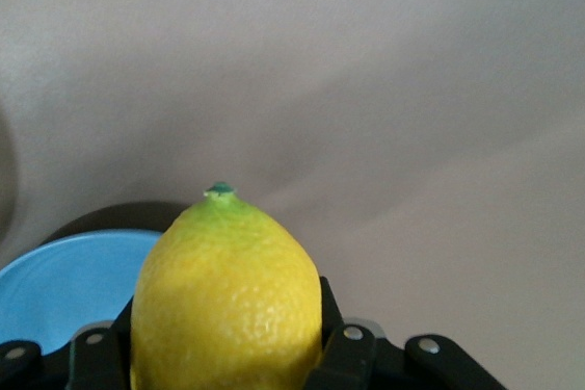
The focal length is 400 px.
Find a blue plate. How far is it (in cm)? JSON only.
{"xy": [71, 284], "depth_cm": 25.0}
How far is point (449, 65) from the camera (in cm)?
22.0
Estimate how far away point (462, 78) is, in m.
0.22
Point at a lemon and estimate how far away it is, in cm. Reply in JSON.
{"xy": [225, 316], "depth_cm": 10.7}
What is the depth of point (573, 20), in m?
0.21
